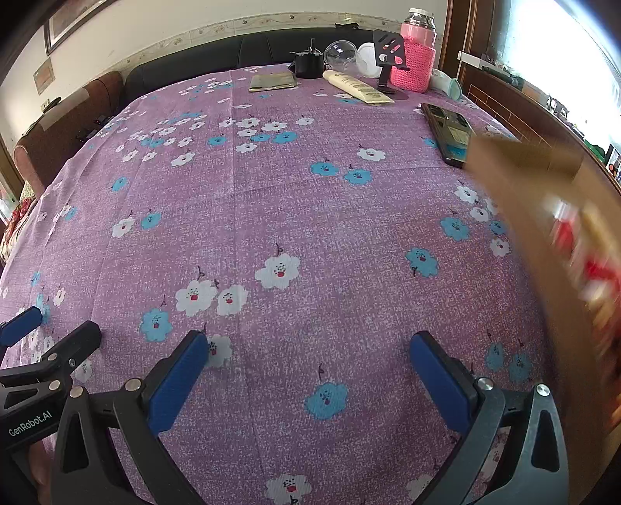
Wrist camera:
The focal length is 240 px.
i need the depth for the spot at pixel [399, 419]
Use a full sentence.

The z-distance from the camera to the spot at pixel [399, 419] is 0.089 meters.

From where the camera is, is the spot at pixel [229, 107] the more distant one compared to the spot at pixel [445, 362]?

Yes.

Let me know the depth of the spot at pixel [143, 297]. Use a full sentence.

The spot at pixel [143, 297] is at a depth of 0.123 meters.

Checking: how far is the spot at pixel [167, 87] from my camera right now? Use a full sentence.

From the lens, the spot at pixel [167, 87] is about 0.430 meters away.

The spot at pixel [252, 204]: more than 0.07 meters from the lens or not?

Yes.

